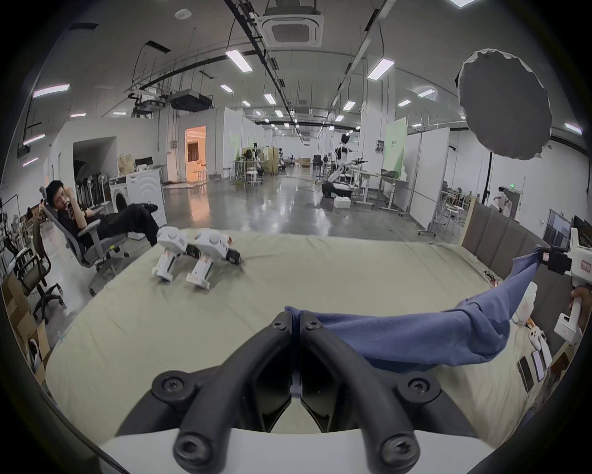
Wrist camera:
Q1. Guess how far pixel (207, 123) is from the lens. A rough figure will do. Tell me briefly.
A1. Estimated at 516cm.

Q2. Would you say pixel (433, 268) lies more than 98cm from where the camera is? Return a boolean.
A2. false

Q3. Does the gap between the lens and pixel (298, 126) exceed 1000cm? Return a boolean.
A3. false

Q4. Give the 3D distance separating pixel (433, 268) and pixel (324, 216). A rough figure will do. Tell me briefly.
A4. Straight line: 226cm.

Q5. Distance from camera: which is greater, pixel (374, 155) or pixel (324, 216)? Tell me briefly.
A5. Pixel (374, 155), by depth.

Q6. What distance is pixel (200, 218) from the camera at? A rough figure will do. Tell me briefly.
A6. That's 258cm.

